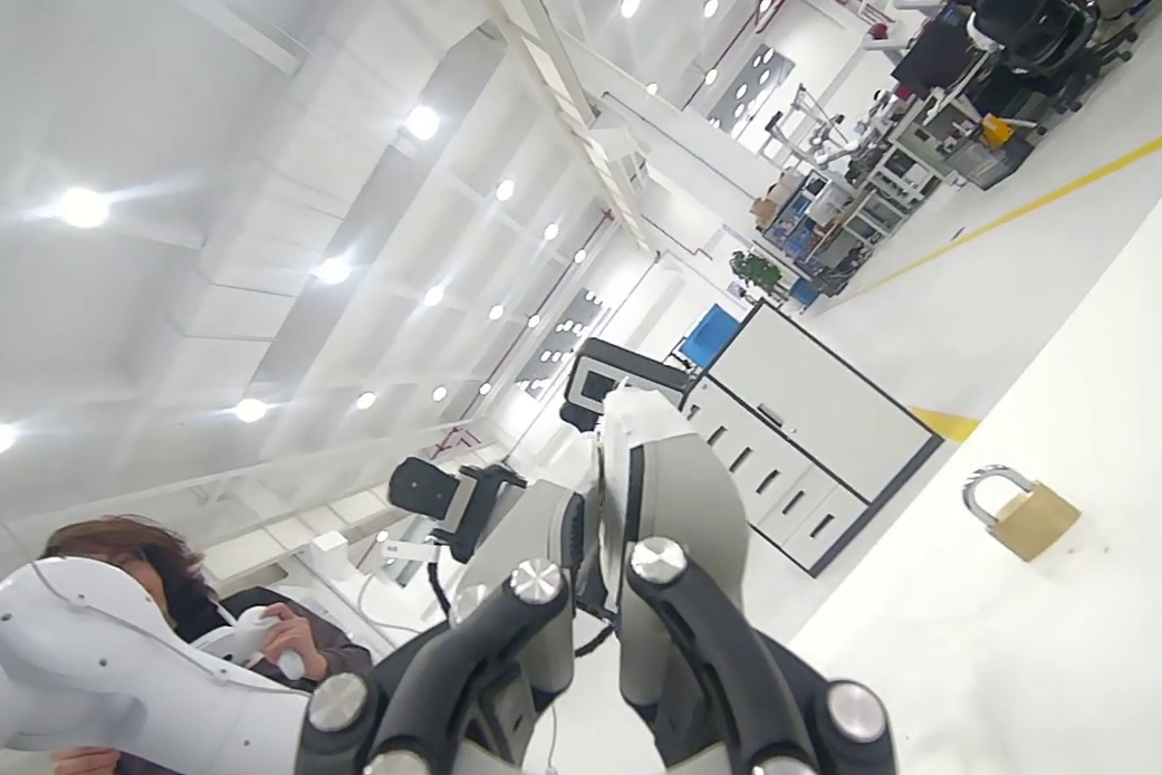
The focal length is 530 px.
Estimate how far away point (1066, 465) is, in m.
0.349
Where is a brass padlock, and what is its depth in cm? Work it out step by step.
Position in the image: (1036, 516)
Endpoints: (994, 536), (1036, 481)
Size in the image = √((1036 - 994)² + (536 - 481)²) = 69 px
Real size ≈ 4.3 cm
Distance from the camera = focal length · real size / size in the image = 530 · 4.3 / 69 = 33.0 cm
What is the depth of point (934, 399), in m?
2.401
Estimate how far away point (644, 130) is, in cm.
561.8
